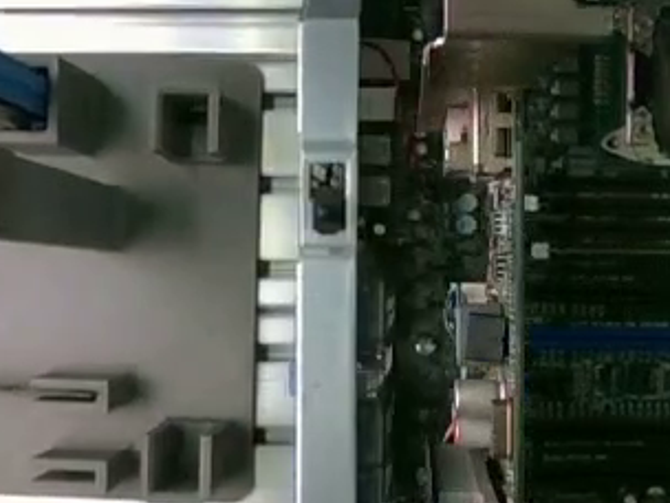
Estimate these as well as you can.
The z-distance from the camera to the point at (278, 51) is 41.3 cm.
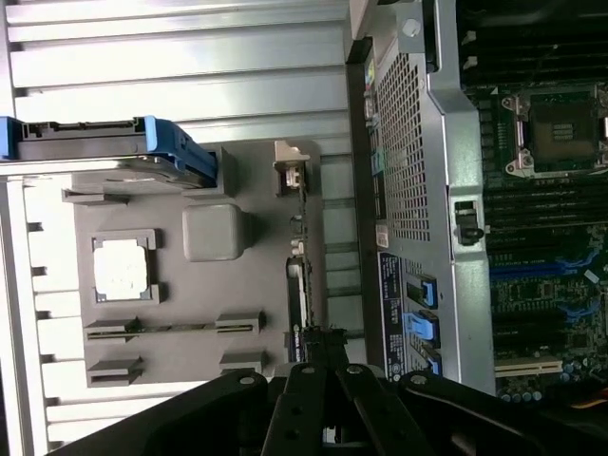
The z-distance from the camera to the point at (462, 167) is 16.5 cm.
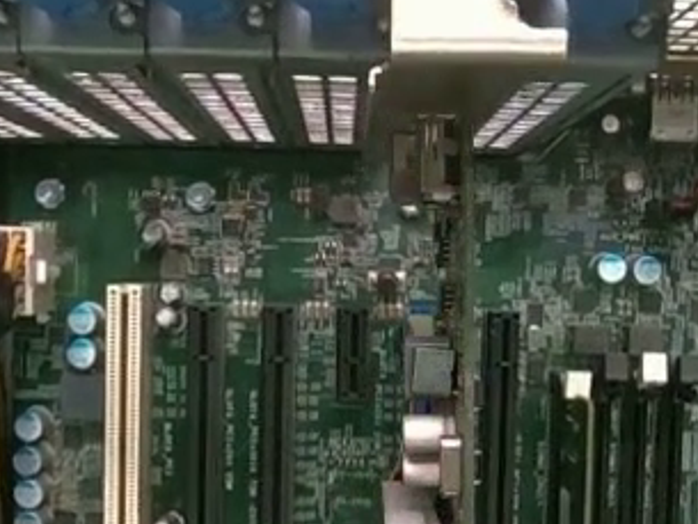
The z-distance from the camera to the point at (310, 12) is 13.7 cm.
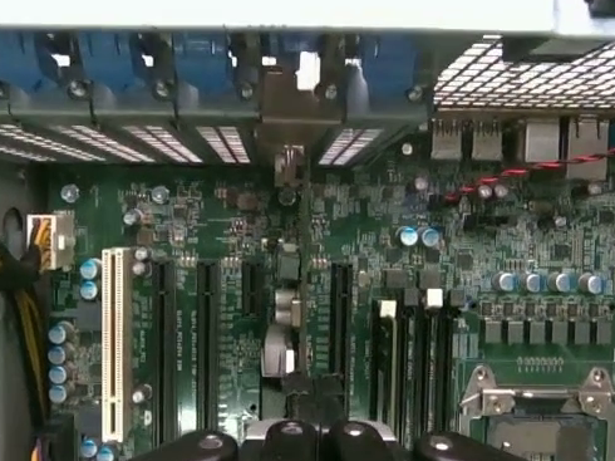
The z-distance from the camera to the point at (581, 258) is 23.5 cm.
